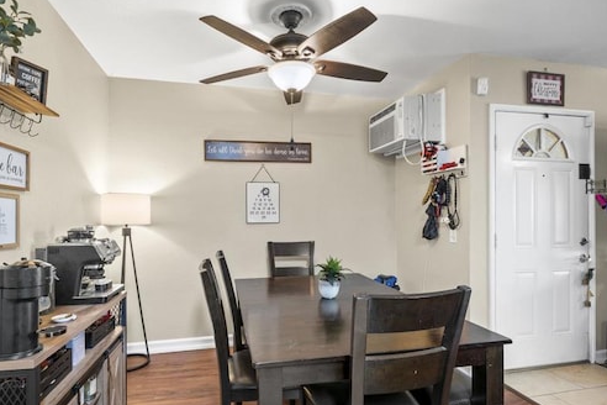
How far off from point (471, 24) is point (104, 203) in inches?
124

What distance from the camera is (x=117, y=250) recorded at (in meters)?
2.12

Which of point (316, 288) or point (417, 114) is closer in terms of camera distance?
point (316, 288)

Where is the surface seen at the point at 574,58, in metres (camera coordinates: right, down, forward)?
(2.31, -1.22, 3.15)

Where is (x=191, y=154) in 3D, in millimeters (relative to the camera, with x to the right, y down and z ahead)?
(-1149, -479, 3476)

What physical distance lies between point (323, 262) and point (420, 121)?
5.69 ft

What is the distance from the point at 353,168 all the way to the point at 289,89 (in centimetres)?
186

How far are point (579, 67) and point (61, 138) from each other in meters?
4.30

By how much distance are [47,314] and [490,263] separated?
309 cm

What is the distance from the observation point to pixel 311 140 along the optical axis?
3827 millimetres

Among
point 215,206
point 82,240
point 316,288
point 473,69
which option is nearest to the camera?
point 82,240

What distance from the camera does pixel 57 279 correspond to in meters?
1.75

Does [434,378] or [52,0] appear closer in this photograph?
[434,378]

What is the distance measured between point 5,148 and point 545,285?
13.0 feet

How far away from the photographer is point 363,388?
115 cm

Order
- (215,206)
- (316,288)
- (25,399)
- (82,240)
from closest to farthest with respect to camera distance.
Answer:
(25,399) → (82,240) → (316,288) → (215,206)

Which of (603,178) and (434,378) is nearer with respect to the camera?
(434,378)

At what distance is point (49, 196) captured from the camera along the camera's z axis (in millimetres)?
2080

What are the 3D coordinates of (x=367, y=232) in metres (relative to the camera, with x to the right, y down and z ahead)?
(0.71, 0.35, 3.97)

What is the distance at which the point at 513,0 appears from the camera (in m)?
2.30

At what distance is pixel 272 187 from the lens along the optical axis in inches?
144

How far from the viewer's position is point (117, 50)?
277 cm

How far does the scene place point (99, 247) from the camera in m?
1.82
